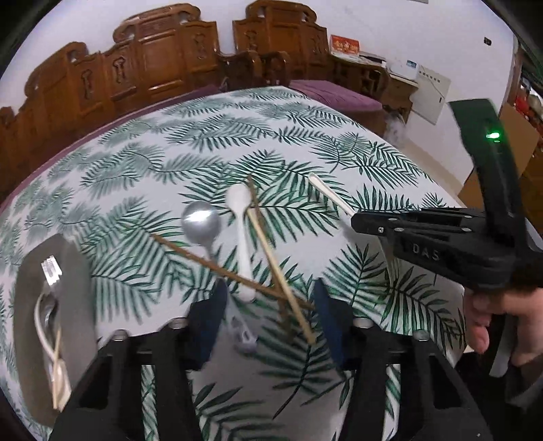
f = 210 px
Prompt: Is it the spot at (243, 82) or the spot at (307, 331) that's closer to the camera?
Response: It's the spot at (307, 331).

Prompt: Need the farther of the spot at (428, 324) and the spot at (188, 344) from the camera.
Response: The spot at (428, 324).

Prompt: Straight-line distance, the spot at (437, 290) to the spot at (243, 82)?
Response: It comes to 90.8cm.

